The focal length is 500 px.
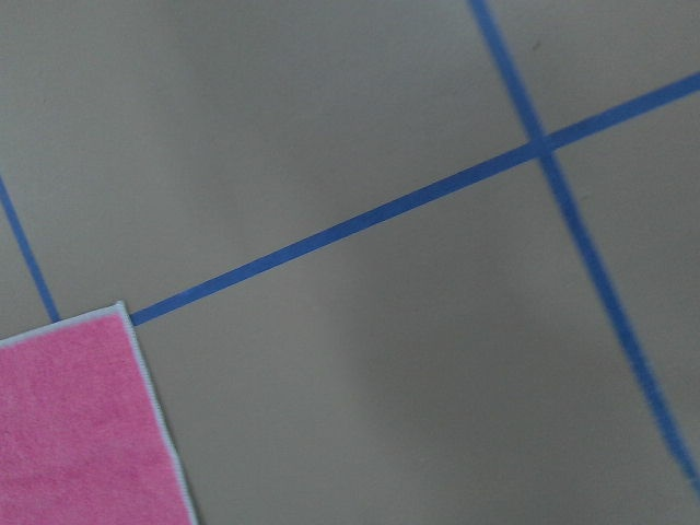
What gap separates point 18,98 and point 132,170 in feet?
0.404

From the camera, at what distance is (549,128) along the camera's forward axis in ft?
1.005

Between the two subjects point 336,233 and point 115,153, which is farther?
point 115,153

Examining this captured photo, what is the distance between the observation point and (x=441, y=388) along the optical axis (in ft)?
1.113

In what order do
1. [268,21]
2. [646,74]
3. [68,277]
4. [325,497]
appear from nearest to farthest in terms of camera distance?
[646,74], [268,21], [325,497], [68,277]

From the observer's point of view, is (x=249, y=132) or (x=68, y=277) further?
(x=68, y=277)

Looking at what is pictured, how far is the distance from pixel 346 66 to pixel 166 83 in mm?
137

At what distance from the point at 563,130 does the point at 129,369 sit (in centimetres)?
36.1

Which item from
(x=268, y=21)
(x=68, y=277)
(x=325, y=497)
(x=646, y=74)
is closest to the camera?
(x=646, y=74)

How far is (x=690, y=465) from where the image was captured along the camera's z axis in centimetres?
30.3

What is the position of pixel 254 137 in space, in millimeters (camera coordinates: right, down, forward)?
(-68, -87, 357)

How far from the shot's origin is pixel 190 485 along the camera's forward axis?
1.309 ft

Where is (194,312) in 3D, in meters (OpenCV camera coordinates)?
(-0.119, 0.039, 0.384)

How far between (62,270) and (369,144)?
273 millimetres

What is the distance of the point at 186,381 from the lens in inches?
15.39

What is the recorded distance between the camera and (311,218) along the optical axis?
35.2cm

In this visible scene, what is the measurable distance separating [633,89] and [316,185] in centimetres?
20.2

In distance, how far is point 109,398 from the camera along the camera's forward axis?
0.411 m

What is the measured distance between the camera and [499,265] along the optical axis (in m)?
0.322

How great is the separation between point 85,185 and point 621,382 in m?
0.409

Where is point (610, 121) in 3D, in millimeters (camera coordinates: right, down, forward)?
(154, -82, 297)

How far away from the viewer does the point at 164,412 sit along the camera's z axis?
0.399 meters

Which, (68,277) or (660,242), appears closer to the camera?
(660,242)
